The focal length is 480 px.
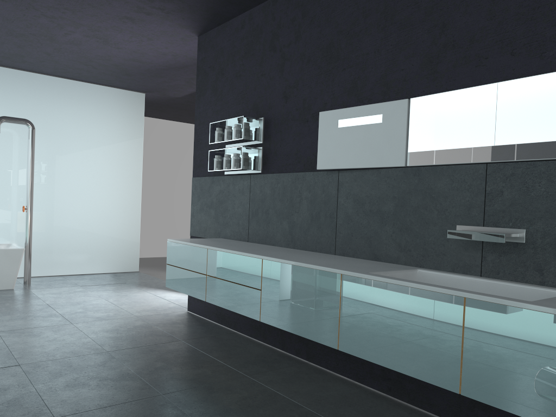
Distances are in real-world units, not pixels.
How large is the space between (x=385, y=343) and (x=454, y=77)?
1.97 metres

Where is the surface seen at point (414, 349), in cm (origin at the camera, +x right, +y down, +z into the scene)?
(81, 78, 285)

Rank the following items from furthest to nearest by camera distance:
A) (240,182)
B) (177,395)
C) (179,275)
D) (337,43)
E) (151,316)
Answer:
1. (151,316)
2. (240,182)
3. (179,275)
4. (337,43)
5. (177,395)

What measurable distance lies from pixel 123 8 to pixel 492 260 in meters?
4.99

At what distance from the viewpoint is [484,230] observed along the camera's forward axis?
3.27 m

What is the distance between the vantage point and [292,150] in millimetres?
4955

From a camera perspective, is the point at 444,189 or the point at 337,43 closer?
the point at 444,189

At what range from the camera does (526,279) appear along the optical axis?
3.05 meters

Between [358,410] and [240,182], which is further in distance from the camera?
[240,182]

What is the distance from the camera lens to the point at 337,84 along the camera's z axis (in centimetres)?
445

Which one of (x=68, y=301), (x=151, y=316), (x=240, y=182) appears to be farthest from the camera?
(x=68, y=301)

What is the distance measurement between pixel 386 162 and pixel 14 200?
24.4 ft

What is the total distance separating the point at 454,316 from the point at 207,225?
4.10 metres

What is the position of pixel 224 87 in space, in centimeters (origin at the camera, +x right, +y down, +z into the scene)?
(-67, -165, 603)

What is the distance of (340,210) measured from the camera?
4365mm

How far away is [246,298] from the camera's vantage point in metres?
4.24

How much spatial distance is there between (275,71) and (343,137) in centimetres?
143

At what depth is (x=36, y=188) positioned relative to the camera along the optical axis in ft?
29.3

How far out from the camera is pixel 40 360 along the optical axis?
4.42 m

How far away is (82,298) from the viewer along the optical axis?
7.23 metres

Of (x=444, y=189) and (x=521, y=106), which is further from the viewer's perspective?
(x=444, y=189)

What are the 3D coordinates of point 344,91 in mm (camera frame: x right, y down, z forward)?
(606, -1161, 4383)

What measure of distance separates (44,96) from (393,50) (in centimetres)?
734
